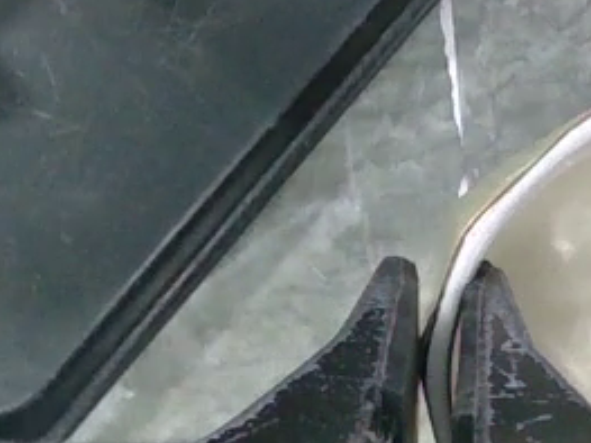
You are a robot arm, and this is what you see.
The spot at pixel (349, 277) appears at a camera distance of 309 mm.
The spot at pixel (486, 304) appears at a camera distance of 118 mm.
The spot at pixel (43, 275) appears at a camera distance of 306 mm.
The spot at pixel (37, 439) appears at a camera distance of 285 mm.
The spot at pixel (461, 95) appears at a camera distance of 312 mm.
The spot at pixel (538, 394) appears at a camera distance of 90 mm.
